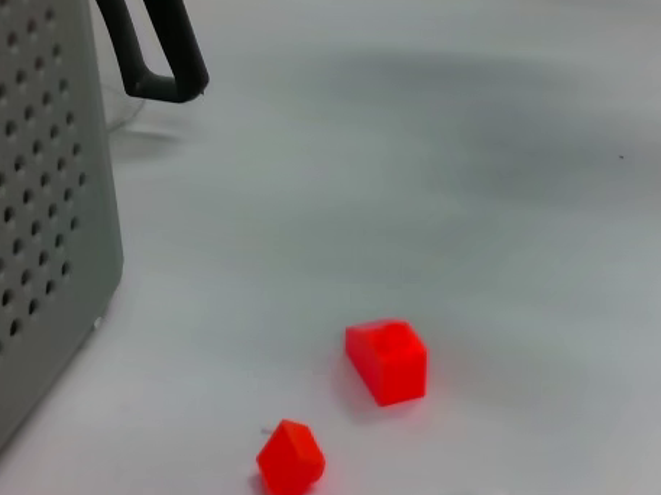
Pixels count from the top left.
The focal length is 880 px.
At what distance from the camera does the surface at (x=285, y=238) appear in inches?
Around 14.2 inches.
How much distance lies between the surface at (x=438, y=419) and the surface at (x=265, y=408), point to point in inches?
Around 2.1 inches.
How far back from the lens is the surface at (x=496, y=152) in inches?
Around 16.7 inches.
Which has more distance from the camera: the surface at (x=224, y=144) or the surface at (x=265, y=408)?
The surface at (x=224, y=144).
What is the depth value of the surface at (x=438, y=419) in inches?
Around 10.6 inches.
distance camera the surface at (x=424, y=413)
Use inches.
Around 10.7 inches.
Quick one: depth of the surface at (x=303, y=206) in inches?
Around 15.1 inches.
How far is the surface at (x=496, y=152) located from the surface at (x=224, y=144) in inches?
Around 5.2 inches.
